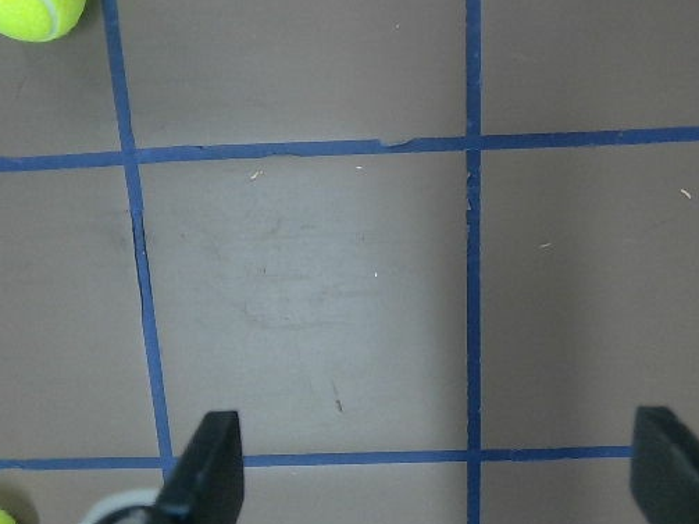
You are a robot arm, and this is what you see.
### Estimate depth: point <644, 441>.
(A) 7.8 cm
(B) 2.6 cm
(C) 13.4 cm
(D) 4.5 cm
(C) 13.4 cm

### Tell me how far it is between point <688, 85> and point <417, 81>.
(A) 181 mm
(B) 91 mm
(A) 181 mm

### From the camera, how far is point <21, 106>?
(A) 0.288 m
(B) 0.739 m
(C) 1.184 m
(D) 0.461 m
(D) 0.461 m

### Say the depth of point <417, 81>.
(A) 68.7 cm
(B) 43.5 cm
(B) 43.5 cm

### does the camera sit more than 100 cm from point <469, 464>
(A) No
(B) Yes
(A) No

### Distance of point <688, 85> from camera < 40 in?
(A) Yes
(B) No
(A) Yes

